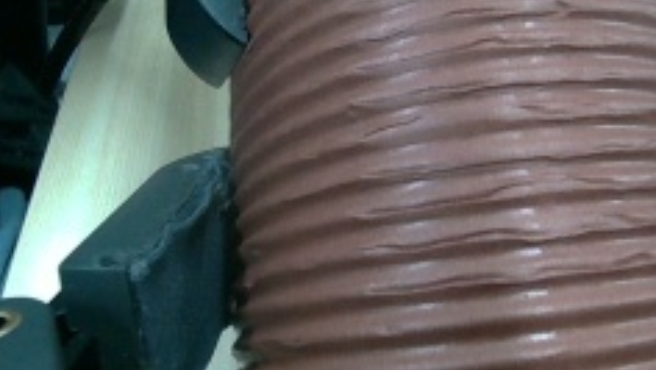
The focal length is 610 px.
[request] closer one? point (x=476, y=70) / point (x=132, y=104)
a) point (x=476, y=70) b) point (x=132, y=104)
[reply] a
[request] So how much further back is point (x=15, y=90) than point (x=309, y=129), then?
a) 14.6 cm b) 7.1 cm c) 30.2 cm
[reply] c
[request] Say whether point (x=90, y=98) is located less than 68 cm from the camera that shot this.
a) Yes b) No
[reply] a
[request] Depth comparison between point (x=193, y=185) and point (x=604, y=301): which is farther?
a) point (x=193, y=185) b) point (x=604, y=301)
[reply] a
